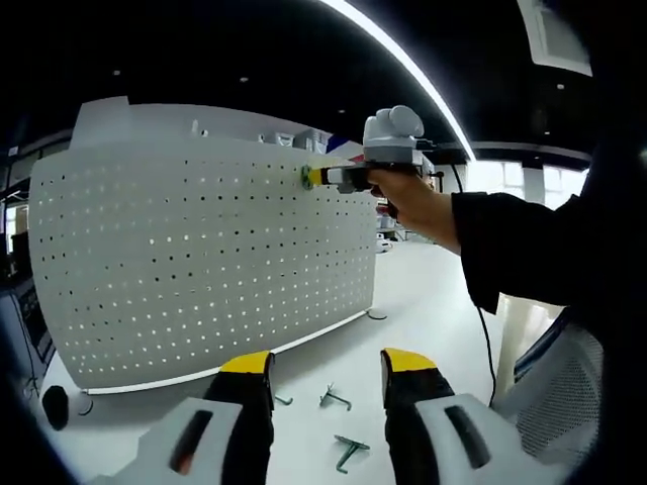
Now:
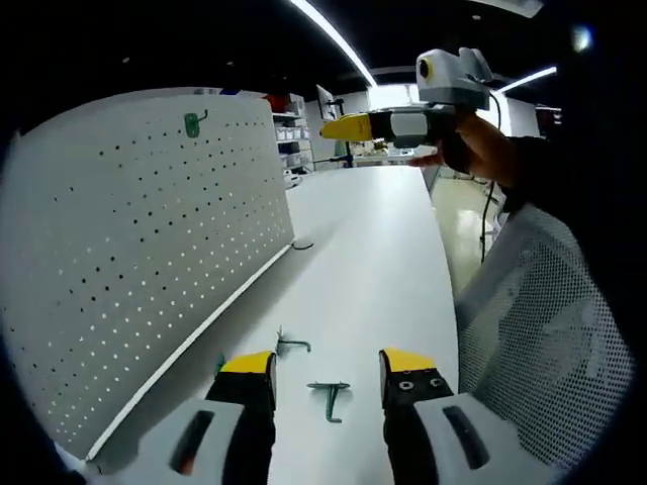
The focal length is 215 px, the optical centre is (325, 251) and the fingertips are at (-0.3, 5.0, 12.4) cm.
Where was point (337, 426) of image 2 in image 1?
[344, 476]
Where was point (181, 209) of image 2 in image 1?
[267, 239]
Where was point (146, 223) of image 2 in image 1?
[230, 239]
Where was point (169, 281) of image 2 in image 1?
[234, 298]
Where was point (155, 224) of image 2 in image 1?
[238, 243]
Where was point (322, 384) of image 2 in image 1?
[347, 439]
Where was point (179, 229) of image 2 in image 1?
[259, 257]
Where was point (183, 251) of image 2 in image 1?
[256, 277]
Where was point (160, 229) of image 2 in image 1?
[241, 250]
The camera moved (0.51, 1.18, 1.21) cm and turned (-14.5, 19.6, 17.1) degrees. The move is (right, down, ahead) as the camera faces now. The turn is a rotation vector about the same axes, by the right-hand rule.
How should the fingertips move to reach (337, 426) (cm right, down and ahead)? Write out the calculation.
In image 1: (344, 476)
Lens distortion: too large to triangulate
Estimated depth ≈ 15.6 cm
Right of the camera ≈ 1.1 cm
Down from the camera ≈ 17.0 cm
Offset = (right, down, depth) − fingertips = (1.1, 17.0, 15.6) − (-0.3, 5.0, 12.4) = (1.4, 12.0, 3.2) cm
Between the fingers? no
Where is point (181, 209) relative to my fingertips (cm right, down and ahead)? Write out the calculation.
In image 1: (267, 239)
Lens distortion: too large to triangulate
Estimated depth ≈ 25.6 cm
Right of the camera ≈ -21.0 cm
Down from the camera ≈ -6.1 cm
Offset = (right, down, depth) − fingertips = (-21.0, -6.1, 25.6) − (-0.3, 5.0, 12.4) = (-20.7, -11.1, 13.2) cm
Between the fingers? no
